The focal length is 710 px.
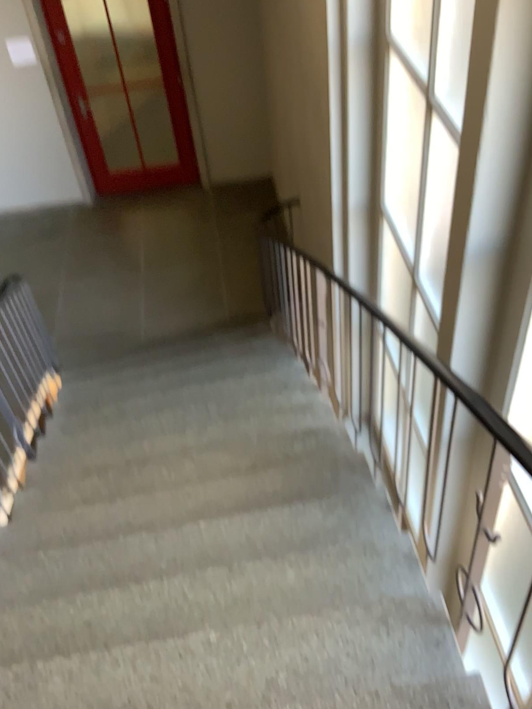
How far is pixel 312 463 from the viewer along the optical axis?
3.28m

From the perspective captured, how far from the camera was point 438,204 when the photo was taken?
2466 millimetres

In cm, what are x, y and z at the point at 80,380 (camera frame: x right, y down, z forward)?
(-129, 18, 498)

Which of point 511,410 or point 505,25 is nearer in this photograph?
point 505,25

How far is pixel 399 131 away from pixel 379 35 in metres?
0.45

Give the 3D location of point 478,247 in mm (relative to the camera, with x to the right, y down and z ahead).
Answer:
(641, -322, 2121)

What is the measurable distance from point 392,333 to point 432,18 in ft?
5.34

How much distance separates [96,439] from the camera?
3933 mm

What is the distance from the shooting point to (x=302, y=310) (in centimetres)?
424

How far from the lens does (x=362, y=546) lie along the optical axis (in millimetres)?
2599

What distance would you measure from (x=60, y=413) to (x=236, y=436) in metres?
1.34

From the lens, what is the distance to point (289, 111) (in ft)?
15.7

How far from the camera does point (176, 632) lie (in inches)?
89.0

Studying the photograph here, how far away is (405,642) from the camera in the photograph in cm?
208

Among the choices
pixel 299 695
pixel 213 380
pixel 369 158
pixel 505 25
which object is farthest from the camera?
pixel 213 380

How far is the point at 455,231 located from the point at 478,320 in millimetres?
344

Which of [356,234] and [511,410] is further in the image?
[356,234]

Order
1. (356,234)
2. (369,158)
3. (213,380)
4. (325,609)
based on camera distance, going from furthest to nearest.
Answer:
(213,380) → (356,234) → (369,158) → (325,609)

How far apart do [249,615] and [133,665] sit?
1.27ft

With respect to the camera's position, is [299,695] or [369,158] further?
[369,158]

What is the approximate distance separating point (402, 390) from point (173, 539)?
1.10m

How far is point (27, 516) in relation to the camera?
3132mm

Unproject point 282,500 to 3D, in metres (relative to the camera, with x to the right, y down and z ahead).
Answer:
(0.07, 0.61, 3.01)
